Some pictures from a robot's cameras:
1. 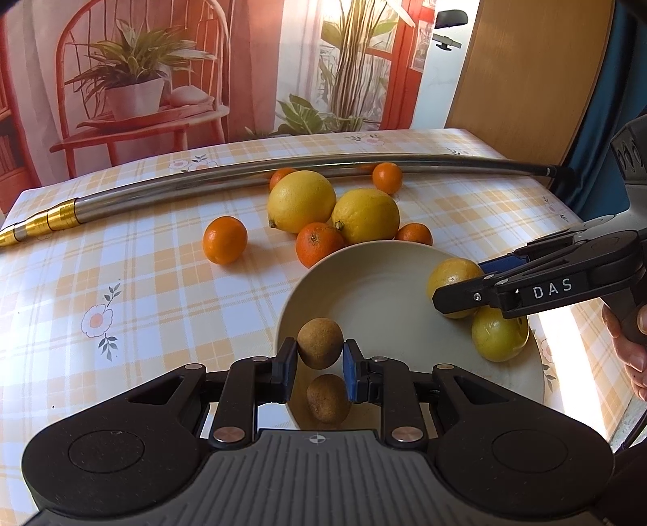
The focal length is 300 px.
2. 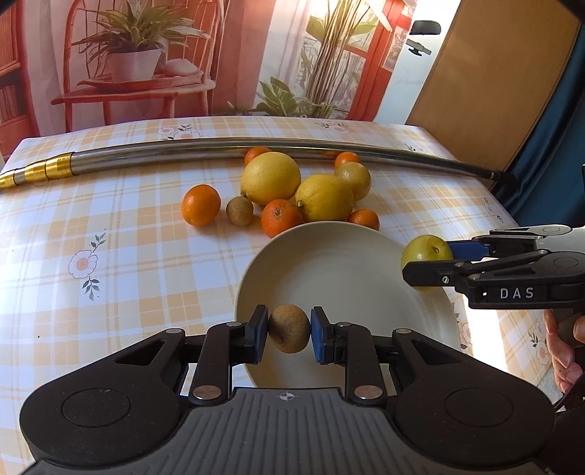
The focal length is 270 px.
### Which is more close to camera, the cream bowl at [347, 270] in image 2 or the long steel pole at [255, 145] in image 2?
Closer: the cream bowl

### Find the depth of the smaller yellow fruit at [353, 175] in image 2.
Maybe 11.7in.

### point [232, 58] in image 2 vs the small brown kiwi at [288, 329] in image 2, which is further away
Point [232, 58] in image 2 lies farther out.

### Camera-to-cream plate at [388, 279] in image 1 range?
9.5in or so.

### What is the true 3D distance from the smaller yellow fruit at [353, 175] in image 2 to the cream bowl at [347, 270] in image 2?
It's about 4.5in.

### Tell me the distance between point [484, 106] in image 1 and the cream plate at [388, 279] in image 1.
23.7in

